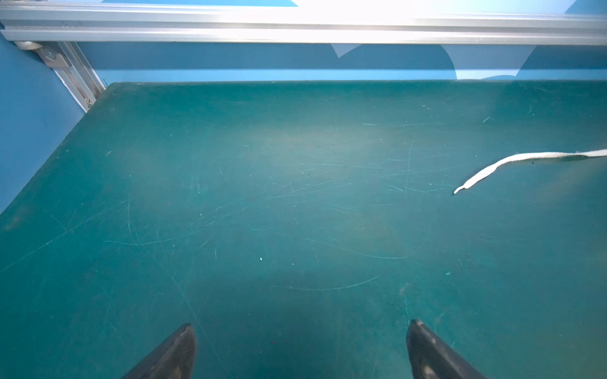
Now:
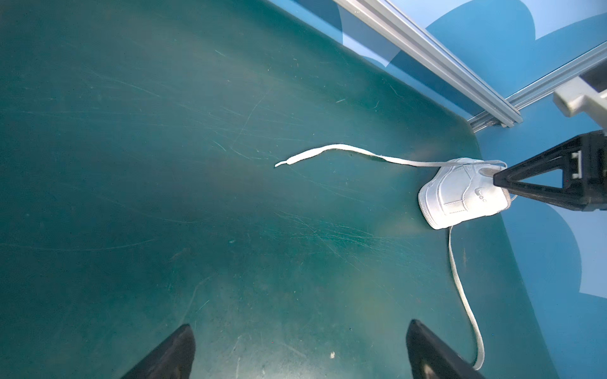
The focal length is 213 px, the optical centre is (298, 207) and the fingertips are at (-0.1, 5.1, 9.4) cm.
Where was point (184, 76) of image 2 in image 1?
[350, 147]
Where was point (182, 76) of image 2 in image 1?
[349, 148]
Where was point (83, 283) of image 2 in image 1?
[340, 319]
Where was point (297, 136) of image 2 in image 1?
[460, 162]
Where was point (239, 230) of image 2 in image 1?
[450, 261]
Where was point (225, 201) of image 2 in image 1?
[422, 234]
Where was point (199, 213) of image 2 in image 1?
[404, 247]
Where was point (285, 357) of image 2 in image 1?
out of view
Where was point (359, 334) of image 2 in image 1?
out of view
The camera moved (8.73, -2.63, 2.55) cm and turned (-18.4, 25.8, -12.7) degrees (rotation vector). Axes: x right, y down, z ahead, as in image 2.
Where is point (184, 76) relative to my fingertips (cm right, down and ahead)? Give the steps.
Same point in image 1: (350, 147)
Lens distortion: small
Corrected for the turn = (350, 147) rotated by (18.4, -25.8, 12.7) degrees = (275, 69)
Parallax in x = 275 - 184 = 91 px
Pixels from centre = 275 - 298 = -23 px
Depth = (focal length * move right - pixels from centre * move ahead) / parallax = (213 * 8.73 - (-23) * 2.55) / 91 = (1859.49 - (-58.65)) / 91 = 1918.14 / 91 = 21.1 cm
Right of the camera: about -11.3 cm
Down from the camera: about -12.3 cm
From the fingertips = (right, down, depth) - fingertips = (-11.3, -12.3, 21.1) - (-0.1, 5.1, 9.4) = (-11.2, -17.4, 11.7) cm
Between the fingers? no
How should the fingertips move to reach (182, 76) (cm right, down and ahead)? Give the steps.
Same point in image 1: (349, 148)
Lens distortion: small
Corrected for the turn = (349, 148) rotated by (18.4, -25.8, 12.7) degrees = (274, 70)
Parallax in x = 274 - 182 = 92 px
Pixels from centre = 274 - 298 = -24 px
Depth = (focal length * move right - pixels from centre * move ahead) / parallax = (213 * 8.73 - (-24) * 2.55) / 92 = (1859.49 - (-61.2)) / 92 = 1920.69 / 92 = 20.9 cm
Right of the camera: about -11.4 cm
Down from the camera: about -12.1 cm
From the fingertips = (right, down, depth) - fingertips = (-11.4, -12.1, 20.9) - (-0.1, 5.1, 9.4) = (-11.3, -17.2, 11.5) cm
Between the fingers? no
